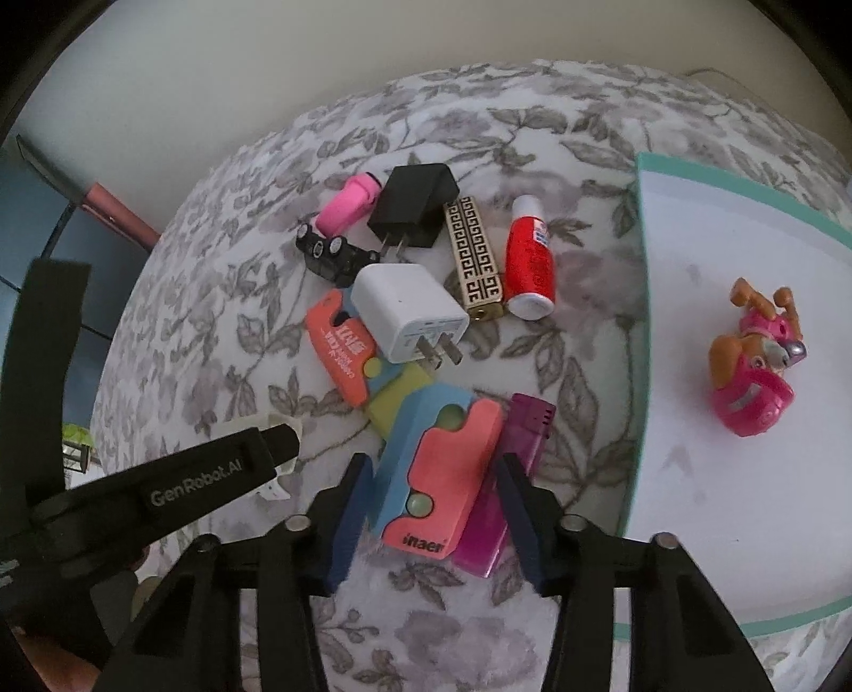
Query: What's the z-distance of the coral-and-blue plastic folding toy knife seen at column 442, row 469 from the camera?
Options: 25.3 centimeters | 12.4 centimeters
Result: 12.4 centimeters
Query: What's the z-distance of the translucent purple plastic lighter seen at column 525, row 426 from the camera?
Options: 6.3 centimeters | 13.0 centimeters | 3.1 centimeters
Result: 13.0 centimeters
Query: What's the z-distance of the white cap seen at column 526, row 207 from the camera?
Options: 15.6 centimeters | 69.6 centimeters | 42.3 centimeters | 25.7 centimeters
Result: 15.6 centimeters
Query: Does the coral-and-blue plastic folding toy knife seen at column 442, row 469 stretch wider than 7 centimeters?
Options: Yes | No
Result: No
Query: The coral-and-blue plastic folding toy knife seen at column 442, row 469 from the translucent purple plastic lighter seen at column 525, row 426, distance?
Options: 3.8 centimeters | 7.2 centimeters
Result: 3.8 centimeters
